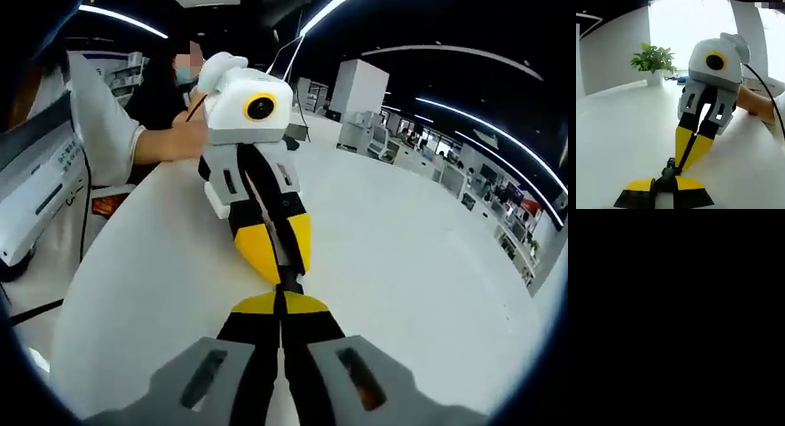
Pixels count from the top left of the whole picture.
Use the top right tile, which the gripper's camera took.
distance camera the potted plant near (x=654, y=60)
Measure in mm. Roughly 851 mm from the viewpoint.
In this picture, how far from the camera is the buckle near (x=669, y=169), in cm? I'd estimate 12.1 cm.
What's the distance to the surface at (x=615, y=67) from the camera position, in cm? It's about 250.2 cm away.
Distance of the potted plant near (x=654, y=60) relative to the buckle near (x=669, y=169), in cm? I'd say 85.8 cm.
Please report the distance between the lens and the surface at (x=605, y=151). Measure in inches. Roughly 6.2 in.
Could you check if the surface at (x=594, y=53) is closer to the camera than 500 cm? yes
